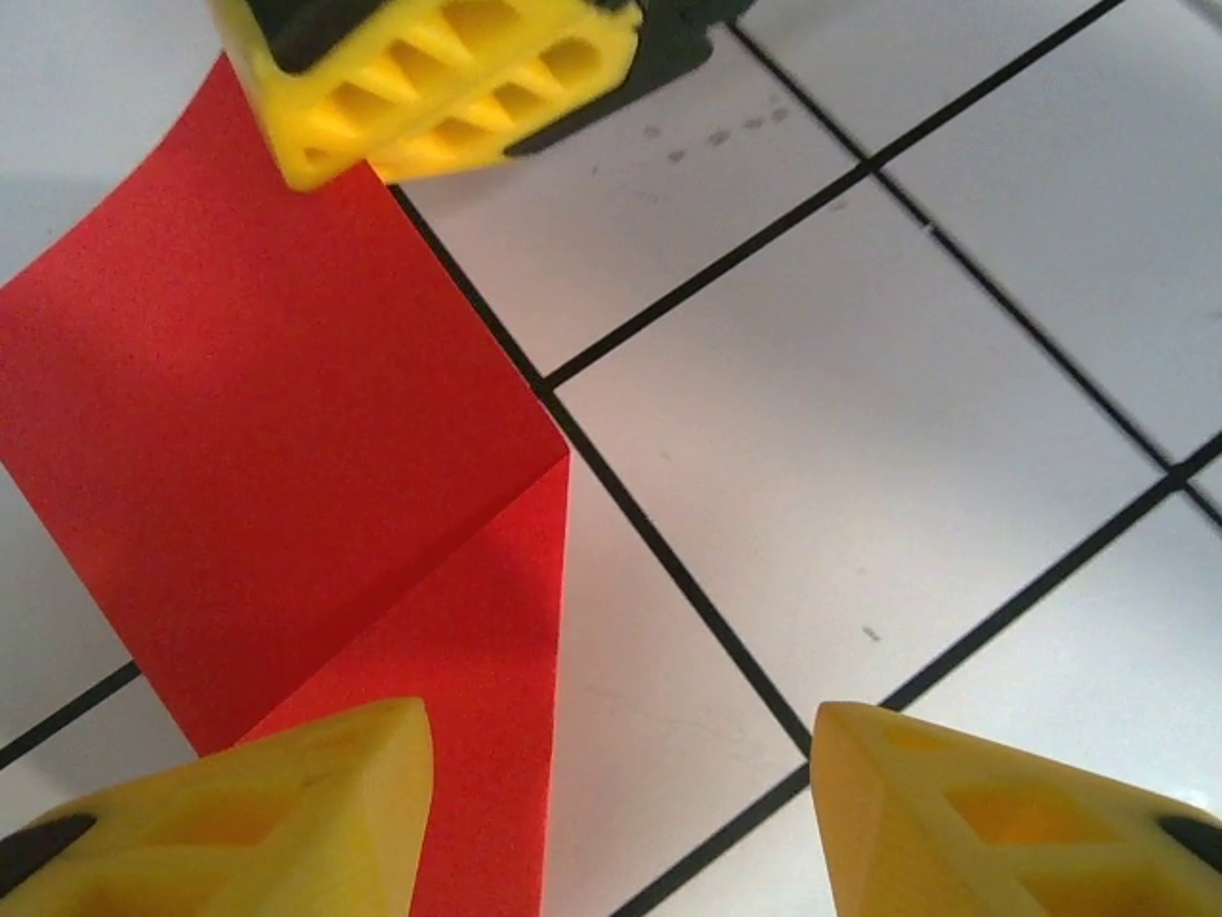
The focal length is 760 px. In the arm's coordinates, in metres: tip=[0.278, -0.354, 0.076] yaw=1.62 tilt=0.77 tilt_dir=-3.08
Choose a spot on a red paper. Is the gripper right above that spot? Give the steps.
Red paper: at (273, 438)
Spot straight below the gripper: (618, 726)
Offset right in the picture ≈ -0.058 m
Offset up in the picture ≈ 0.046 m
Picture right, in the arm's axes = (cos(yaw), sin(yaw)) = (cos(1.62), sin(1.62)) = (-0.049, 0.999)
Picture up, in the arm's axes = (-sin(yaw), cos(yaw)) = (-0.999, -0.049)
Move = offset right × picture right + offset up × picture up = -0.058 × (-0.049, 0.999) + 0.046 × (-0.999, -0.049) = (-0.043, -0.060) m
New position = tip + move = (0.278, -0.354) + (-0.043, -0.060) = (0.235, -0.414) m
Distance to move = √((-0.043)² + (-0.060)²) = 0.074 m
Lined up (within 0.02 m)? 0.074 ≥ 0.02, so no
